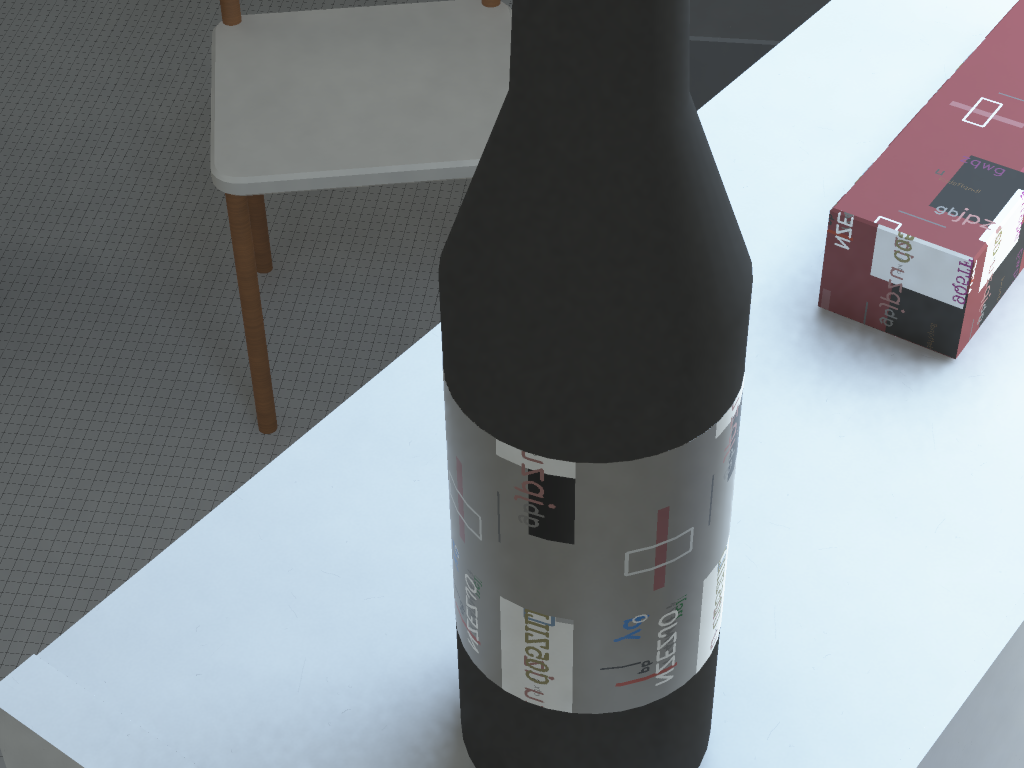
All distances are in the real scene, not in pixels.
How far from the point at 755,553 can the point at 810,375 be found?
0.073 metres

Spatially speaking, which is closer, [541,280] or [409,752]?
[541,280]

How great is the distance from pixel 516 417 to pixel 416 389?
7.55 inches

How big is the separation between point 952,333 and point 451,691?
187 mm

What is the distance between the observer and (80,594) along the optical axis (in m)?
2.508

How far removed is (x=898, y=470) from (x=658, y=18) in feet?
0.770

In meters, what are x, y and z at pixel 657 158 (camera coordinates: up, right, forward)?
(0.039, 0.025, 0.322)

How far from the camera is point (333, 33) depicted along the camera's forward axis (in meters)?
2.691

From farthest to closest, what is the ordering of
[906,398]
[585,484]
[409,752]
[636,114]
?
[906,398] > [409,752] > [585,484] > [636,114]

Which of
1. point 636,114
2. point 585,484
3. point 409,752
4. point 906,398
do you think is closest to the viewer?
point 636,114

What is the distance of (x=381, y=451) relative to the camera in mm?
518

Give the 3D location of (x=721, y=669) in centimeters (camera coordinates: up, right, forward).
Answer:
(-7.0, 5.2, 45.9)

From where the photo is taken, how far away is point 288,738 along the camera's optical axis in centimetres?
44.5

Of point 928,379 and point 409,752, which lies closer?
point 409,752

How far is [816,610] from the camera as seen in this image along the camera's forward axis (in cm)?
47.3

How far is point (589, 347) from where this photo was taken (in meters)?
0.332

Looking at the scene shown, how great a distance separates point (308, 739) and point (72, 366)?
2.491 meters

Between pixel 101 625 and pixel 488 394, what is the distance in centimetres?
16.9

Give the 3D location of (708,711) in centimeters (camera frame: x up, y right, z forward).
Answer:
(-7.5, 4.5, 42.9)

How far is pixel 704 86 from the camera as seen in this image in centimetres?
254.4

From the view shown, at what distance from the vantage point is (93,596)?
2505 mm

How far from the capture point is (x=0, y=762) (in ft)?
7.558
